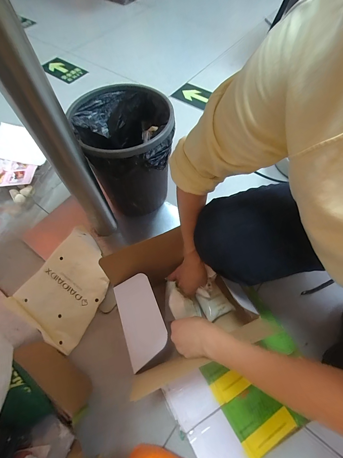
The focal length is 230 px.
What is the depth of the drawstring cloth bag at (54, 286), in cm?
65.0
